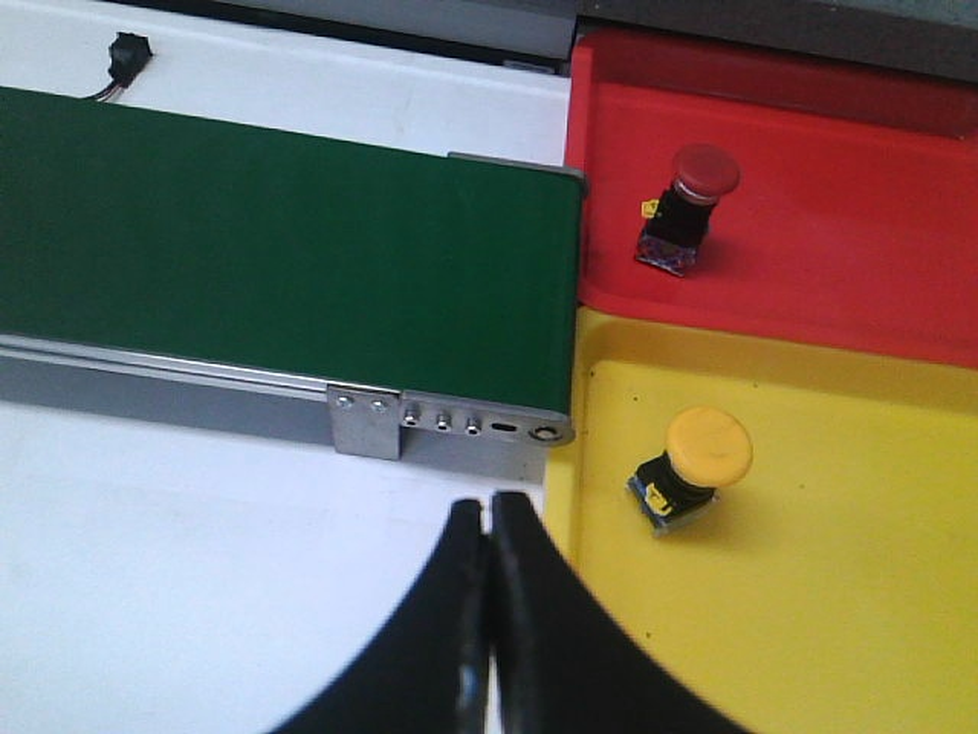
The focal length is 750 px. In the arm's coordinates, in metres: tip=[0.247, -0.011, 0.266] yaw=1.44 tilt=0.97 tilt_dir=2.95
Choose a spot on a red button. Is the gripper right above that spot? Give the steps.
Red button: at (708, 172)
Going straight down, the gripper lands: below the picture
Error right in the picture ≈ 0.131 m
Error up in the picture ≈ 0.275 m
Picture right, in the arm's axes = (cos(yaw), sin(yaw)) = (cos(1.44), sin(1.44)) = (0.130, 0.991)
Picture up, in the arm's axes = (-sin(yaw), cos(yaw)) = (-0.991, 0.130)
Move = error right * picture right + error up * picture up = 0.131 * (0.130, 0.991) + 0.275 * (-0.991, 0.130) = (-0.255, 0.166) m
Target = tip + move = (0.247, -0.011) + (-0.255, 0.166) = (-0.008, 0.155) m
Distance to move = sqrt((-0.255)^2 + 0.166^2) = 0.304 m
Lined up (within 0.02 m)? 0.304 >= 0.02, so no
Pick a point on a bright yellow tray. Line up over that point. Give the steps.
Bright yellow tray: at (813, 604)
Going straight down, the gripper lands: below the picture
Error right in the picture ≈ 0.172 m
Error up in the picture ≈ 0.069 m
Picture right, in the arm's axes = (cos(yaw), sin(yaw)) = (cos(1.44), sin(1.44)) = (0.130, 0.991)
Picture up, in the arm's axes = (-sin(yaw), cos(yaw)) = (-0.991, 0.130)
Move = error right * picture right + error up * picture up = 0.172 * (0.130, 0.991) + 0.069 * (-0.991, 0.130) = (-0.046, 0.179) m
Target = tip + move = (0.247, -0.011) + (-0.046, 0.179) = (0.201, 0.168) m
Distance to move = sqrt((-0.046)^2 + 0.179^2) = 0.185 m
Lined up before moving (within 0.02 m)? 0.185 >= 0.02, so no
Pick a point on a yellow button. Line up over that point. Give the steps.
Yellow button: at (708, 444)
Going straight down, the gripper lands: below the picture
Error right in the picture ≈ 0.106 m
Error up in the picture ≈ 0.115 m
Picture right, in the arm's axes = (cos(yaw), sin(yaw)) = (cos(1.44), sin(1.44)) = (0.130, 0.991)
Picture up, in the arm's axes = (-sin(yaw), cos(yaw)) = (-0.991, 0.130)
Move = error right * picture right + error up * picture up = 0.106 * (0.130, 0.991) + 0.115 * (-0.991, 0.130) = (-0.100, 0.120) m
Target = tip + move = (0.247, -0.011) + (-0.100, 0.120) = (0.147, 0.109) m
Distance to move = sqrt((-0.100)^2 + 0.120^2) = 0.156 m
Lined up before moving (within 0.02 m)? 0.156 >= 0.02, so no
